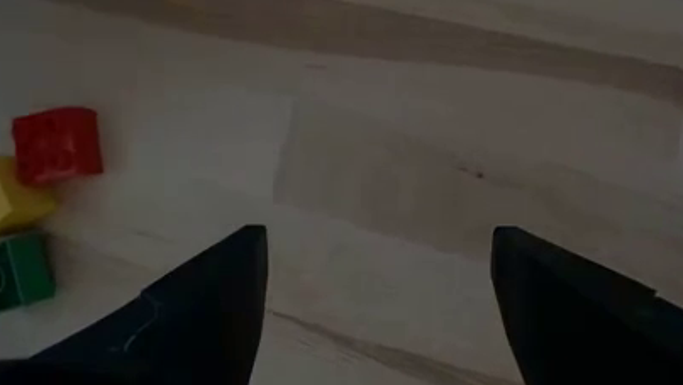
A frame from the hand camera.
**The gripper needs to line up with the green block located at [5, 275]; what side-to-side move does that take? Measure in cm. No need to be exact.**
left: 16 cm

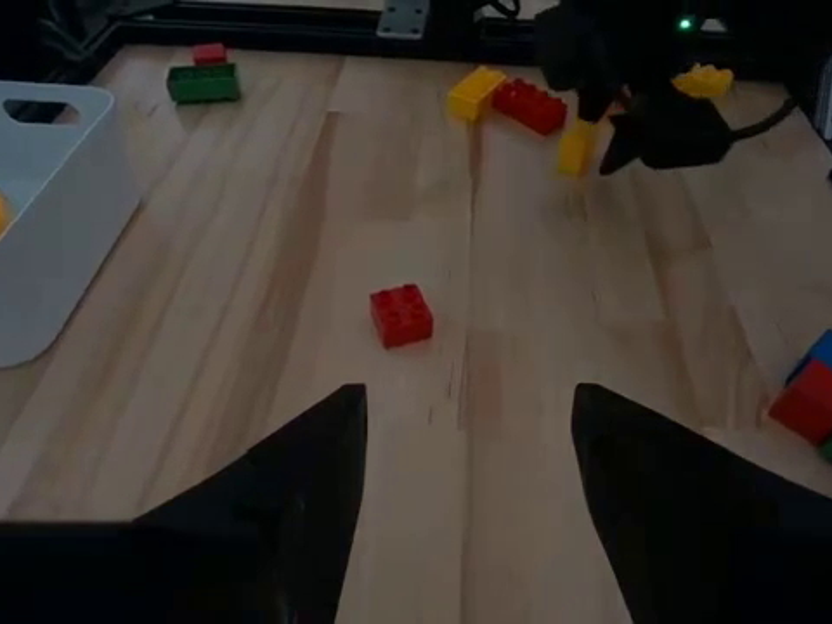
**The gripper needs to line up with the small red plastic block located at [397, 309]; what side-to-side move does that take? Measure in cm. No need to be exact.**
left: 3 cm

